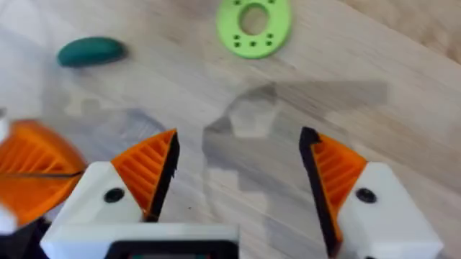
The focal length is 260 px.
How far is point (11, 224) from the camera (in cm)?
19.1
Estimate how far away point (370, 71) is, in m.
0.322
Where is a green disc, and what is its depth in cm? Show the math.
Location: (252, 46)
Opposite edges: (217, 29), (289, 29)
Size in the image = 289 - 217 = 72 px
Actual size ≈ 8.5 cm
Depth = focal length × actual size / size in the image = 260 × 8.5 / 72 = 30.7 cm
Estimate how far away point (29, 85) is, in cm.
37.3
